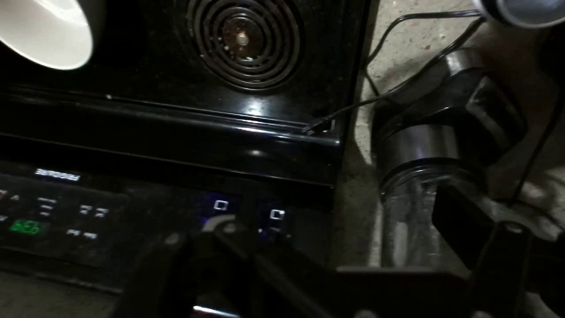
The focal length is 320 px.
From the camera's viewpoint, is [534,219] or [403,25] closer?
[403,25]

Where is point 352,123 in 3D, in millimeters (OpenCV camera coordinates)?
(114, -61, 547)

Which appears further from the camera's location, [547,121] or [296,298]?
[547,121]

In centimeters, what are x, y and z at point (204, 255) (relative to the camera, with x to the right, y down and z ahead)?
(-2.7, 3.2, 11.0)

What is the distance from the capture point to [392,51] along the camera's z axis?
45.4 cm

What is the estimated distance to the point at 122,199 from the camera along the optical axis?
42.9 centimetres

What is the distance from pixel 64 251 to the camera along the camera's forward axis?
0.399 meters

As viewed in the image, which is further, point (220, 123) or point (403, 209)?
point (220, 123)

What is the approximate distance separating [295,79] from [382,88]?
14.3 cm

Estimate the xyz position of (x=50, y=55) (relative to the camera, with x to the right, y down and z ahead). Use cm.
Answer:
(-31.0, -13.9, 43.0)

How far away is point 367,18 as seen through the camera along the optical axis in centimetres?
42.2

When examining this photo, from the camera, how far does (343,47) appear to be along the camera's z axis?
0.412 metres

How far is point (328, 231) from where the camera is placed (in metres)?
0.397

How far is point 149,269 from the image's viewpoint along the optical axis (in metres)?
0.093

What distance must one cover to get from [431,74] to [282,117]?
0.221 metres

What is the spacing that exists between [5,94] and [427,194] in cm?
72.7

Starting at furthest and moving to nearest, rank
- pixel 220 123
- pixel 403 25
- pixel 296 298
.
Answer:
pixel 220 123 → pixel 403 25 → pixel 296 298

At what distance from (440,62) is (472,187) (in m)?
0.172

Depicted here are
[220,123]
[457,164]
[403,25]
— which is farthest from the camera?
[220,123]

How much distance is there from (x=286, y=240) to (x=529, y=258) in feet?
1.026

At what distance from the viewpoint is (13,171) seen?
0.457 metres

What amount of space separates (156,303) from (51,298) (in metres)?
0.423

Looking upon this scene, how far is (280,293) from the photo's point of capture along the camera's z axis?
0.086m
